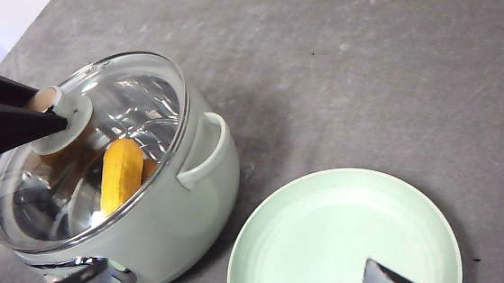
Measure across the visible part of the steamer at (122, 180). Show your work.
Actual size ≈ 20.8 cm
Edge pixels: (46, 275), (191, 95)
Apparent size = sqrt((191 - 46)^2 + (275 - 95)^2) = 231 px
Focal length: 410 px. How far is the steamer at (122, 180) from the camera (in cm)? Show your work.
Depth = focal length * actual size / apparent size = 410 * 20.8 / 231 = 36.9 cm
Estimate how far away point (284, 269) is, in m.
0.387
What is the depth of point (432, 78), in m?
0.435
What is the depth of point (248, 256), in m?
0.400
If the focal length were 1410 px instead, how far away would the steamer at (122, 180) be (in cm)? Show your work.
Depth = focal length * actual size / apparent size = 1410 * 20.8 / 231 = 127.0 cm
